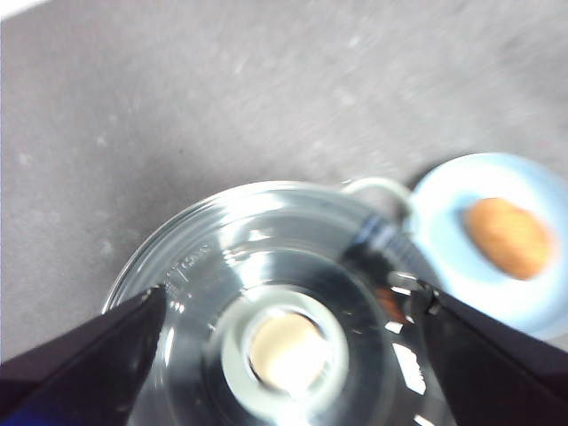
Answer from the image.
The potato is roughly 5.8 cm across.
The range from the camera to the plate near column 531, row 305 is 41.7 cm.
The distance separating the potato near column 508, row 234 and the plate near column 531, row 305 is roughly 8.8 cm.
